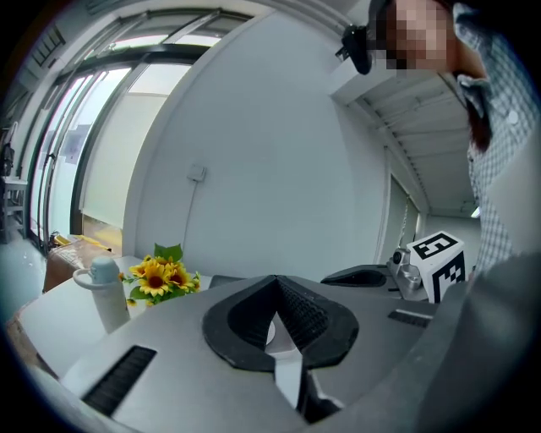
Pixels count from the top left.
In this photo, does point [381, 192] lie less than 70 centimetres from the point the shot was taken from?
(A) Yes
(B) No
B
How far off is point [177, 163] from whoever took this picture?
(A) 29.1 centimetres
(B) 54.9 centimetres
B
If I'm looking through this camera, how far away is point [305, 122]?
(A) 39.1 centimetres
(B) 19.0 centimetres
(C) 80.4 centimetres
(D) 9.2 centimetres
C
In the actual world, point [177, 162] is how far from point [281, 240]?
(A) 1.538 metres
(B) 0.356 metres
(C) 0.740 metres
C
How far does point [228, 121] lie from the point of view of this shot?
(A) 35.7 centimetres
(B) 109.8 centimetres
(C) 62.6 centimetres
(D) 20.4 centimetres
C
